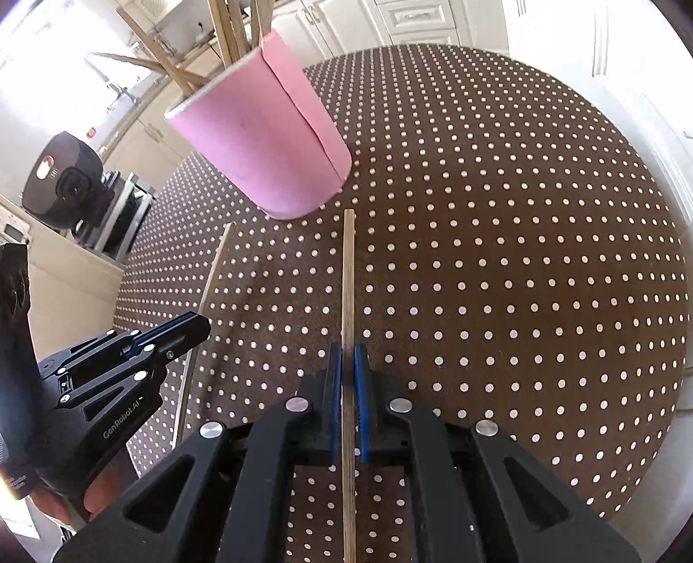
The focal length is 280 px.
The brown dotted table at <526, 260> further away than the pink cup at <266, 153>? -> No
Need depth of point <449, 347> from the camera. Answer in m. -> Approximately 0.118 m
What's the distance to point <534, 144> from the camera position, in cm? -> Approximately 13.3 cm
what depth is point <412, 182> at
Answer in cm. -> Approximately 15.8 cm
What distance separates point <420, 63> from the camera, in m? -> Approximately 0.211 m
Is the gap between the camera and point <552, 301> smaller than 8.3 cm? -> No
